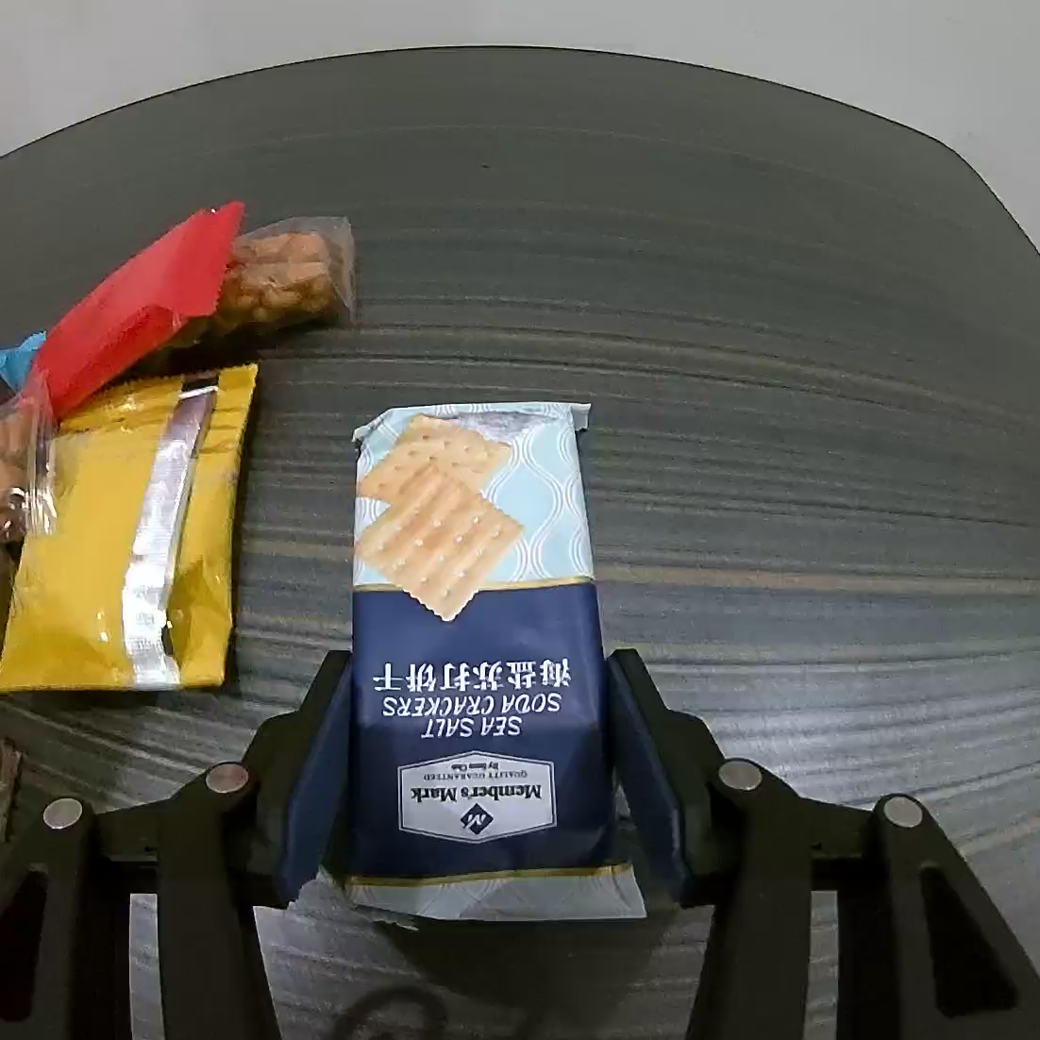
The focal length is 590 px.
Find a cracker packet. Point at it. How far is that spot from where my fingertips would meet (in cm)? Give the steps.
Where the fingertips would meet: pixel (486, 677), depth ≈ 12.9 cm
Cracker packet: pixel (473, 631), depth ≈ 11.7 cm
Ahead = object depth - fingertip depth = 11.7 - 12.9 = -1.2 cm
Right of the fingertips ≈ -0.3 cm
Down from the fingertips ≈ -1.3 cm
Straight-line distance = sqrt(ahead^2 + right^2 + down^2) = sqrt((-1.2)^2 + (-0.3)^2 + (-1.3)^2) = 1.8 cm
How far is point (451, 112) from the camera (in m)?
0.260
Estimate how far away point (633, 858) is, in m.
0.097
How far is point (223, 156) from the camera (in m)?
0.256
